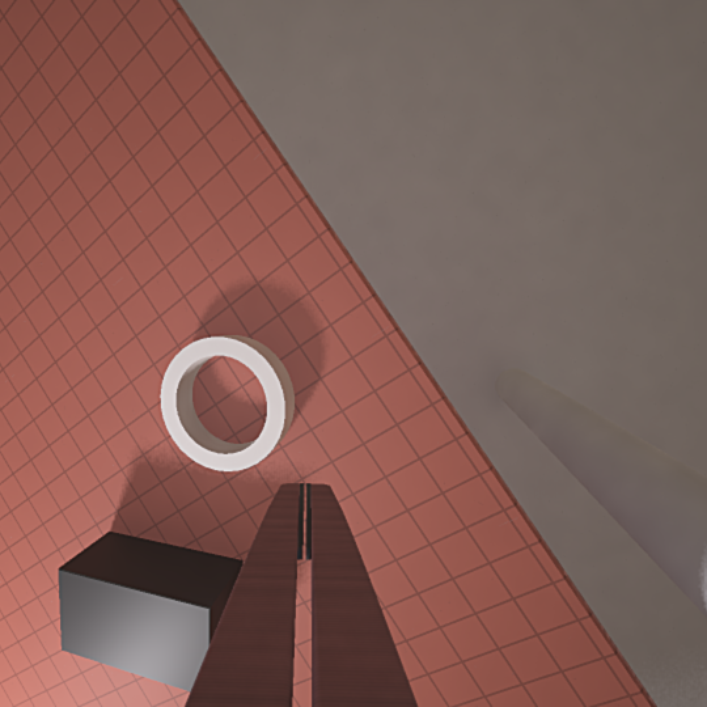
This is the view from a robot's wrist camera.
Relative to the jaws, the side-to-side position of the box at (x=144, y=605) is 12.1 centimetres left.
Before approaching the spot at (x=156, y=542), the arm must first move 13.4 centimetres left and 18.6 centimetres down.
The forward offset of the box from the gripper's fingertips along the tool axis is 11.1 centimetres.
